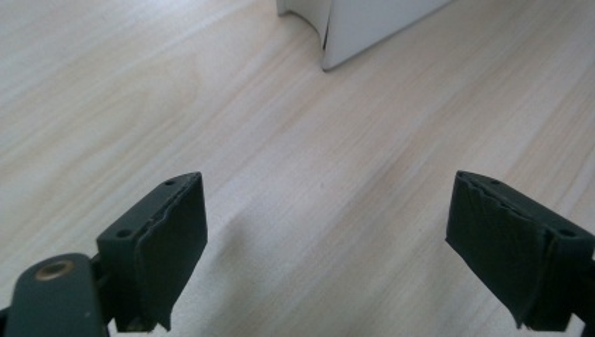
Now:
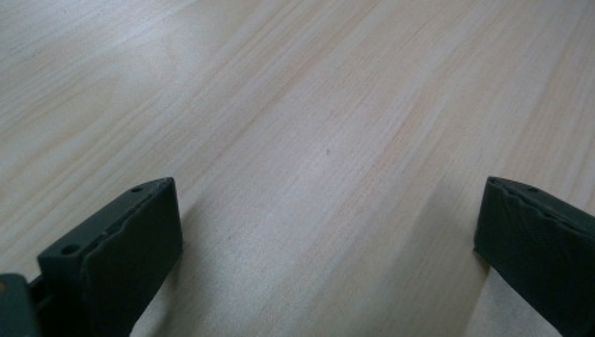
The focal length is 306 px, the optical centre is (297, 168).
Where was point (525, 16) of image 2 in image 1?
[531, 66]
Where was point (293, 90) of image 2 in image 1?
[300, 122]
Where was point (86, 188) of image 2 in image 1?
[118, 194]
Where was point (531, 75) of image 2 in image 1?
[519, 131]
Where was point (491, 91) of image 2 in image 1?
[479, 144]
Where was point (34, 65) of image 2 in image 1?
[77, 71]
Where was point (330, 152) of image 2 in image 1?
[323, 186]
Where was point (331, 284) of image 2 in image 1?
[307, 300]
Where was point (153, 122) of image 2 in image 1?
[176, 140]
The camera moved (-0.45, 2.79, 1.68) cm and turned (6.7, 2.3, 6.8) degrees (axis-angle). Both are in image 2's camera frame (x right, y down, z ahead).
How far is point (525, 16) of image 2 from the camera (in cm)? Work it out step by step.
Match in image 1: (531, 66)
Lens distortion: small
Corrected for the turn = (531, 66) rotated by (-6.7, -2.3, -6.8) degrees = (494, 82)
Disparity in y = 82 - 16 = 66 px
Pixels from centre = 82 - 168 = -86 px
Depth = (focal length * move down - pixels from centre * move ahead) / disparity = (306 * 2.79 - (-86) * 1.68) / 66 = (853.74 - (-144.48)) / 66 = 998.22 / 66 = 15.1 cm
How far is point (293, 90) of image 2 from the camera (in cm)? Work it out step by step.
Match in image 1: (300, 122)
Lens distortion: small
Corrected for the turn = (300, 122) rotated by (-6.7, -2.3, -6.8) degrees = (284, 159)
Disparity in y = 159 - 90 = 69 px
Pixels from centre = 159 - 168 = -9 px
Depth = (focal length * move down - pixels from centre * move ahead) / disparity = (306 * 2.79 - (-9) * 1.68) / 69 = (853.74 - (-15.12)) / 69 = 868.86 / 69 = 12.6 cm
